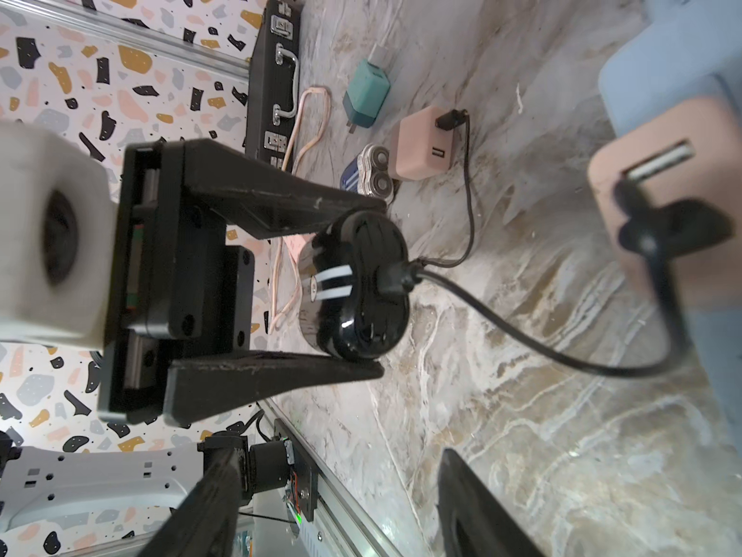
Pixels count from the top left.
- need width of the teal charger at <365, 102>
In inches, please. Digits only.
= 1.6
- How much distance separates the camera from the teal charger at <365, 102>, in inches? Digits only.
= 12.5
- Depth to the blue shaver at <372, 173>, please. In inches, please. Digits only.
= 11.2
